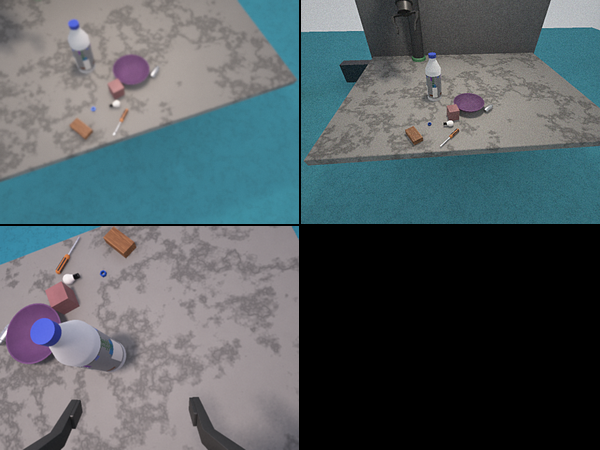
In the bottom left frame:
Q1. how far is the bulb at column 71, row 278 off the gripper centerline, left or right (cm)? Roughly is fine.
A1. Around 16 cm to the left.

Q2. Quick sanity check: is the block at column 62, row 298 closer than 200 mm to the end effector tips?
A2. no

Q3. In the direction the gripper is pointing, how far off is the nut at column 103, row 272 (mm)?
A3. Still 375 mm.

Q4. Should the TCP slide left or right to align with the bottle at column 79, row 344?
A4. For the bottle at column 79, row 344, it's left.

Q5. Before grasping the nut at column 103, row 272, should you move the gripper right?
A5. no

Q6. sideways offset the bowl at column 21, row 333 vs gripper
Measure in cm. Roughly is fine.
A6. 27 cm to the left, roughly.

